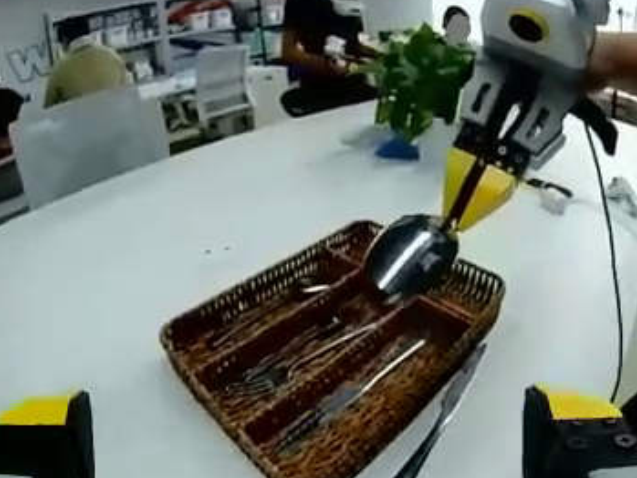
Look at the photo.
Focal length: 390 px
(1) Tell me how far it is between point (316, 33) and point (167, 290). I need it in cm. Just the number.
Solution: 137.4
(2) Guess how far point (167, 290) is from the lens. I need it in cm. Just the number.
Solution: 53.9
(3) When you look at this picture and think about how far things are from the camera, which would you say is nearer, point (327, 342) or point (35, 39)?
Solution: point (327, 342)
(4) how far is point (621, 159) from point (203, 64) in real life
I need it in cm. Just the number.
Solution: 250.8
(5) how far apart point (35, 39) and point (11, 289)
I need it in cm. Just the number.
Solution: 468.6
(6) I want the one farther from the camera, point (11, 289) or point (316, 33).
Solution: point (316, 33)
(7) Which one is more distant from the lens: point (621, 159) or point (203, 64)?
Solution: point (203, 64)
